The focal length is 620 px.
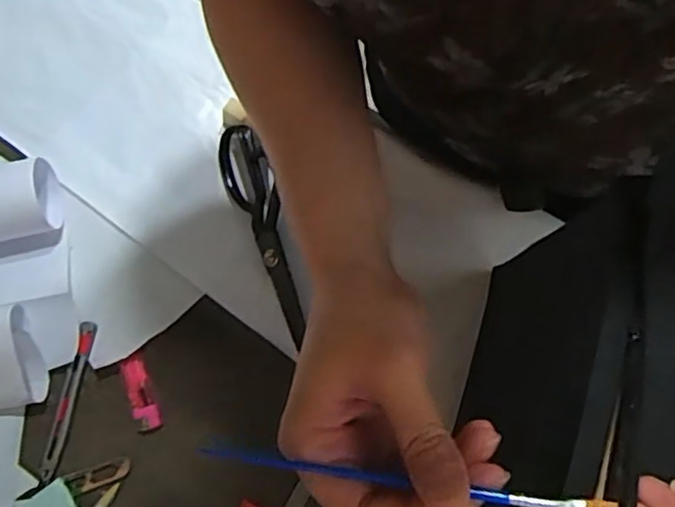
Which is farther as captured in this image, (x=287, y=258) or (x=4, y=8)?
(x=4, y=8)

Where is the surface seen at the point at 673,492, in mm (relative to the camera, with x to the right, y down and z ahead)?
(126, 89, 230)

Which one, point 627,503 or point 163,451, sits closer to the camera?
point 627,503

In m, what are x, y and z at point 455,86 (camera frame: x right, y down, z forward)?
(0.058, -0.081, 0.300)

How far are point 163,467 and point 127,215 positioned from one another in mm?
237

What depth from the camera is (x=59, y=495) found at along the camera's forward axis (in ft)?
1.851

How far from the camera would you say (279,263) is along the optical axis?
593 millimetres

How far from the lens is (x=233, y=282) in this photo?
0.609m

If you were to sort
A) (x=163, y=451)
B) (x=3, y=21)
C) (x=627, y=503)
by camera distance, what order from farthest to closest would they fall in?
(x=3, y=21) > (x=163, y=451) > (x=627, y=503)

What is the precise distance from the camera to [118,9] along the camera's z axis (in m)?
0.670

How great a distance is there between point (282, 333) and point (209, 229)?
0.124m

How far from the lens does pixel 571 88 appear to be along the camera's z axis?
28.5 cm

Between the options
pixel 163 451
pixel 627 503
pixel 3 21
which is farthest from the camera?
pixel 3 21

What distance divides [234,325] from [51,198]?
0.720ft

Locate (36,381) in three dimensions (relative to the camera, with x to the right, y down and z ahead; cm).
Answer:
(-27.4, 11.6, 58.1)

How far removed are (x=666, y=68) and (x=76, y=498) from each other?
56.5 centimetres

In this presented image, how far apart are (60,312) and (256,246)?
0.189 metres

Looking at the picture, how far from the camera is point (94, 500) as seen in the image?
0.568 meters

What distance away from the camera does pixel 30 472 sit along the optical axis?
0.573 m

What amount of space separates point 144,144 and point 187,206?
0.263 feet

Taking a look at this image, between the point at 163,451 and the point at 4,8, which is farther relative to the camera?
the point at 4,8

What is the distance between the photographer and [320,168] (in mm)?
325

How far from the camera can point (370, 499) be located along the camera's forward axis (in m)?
0.245
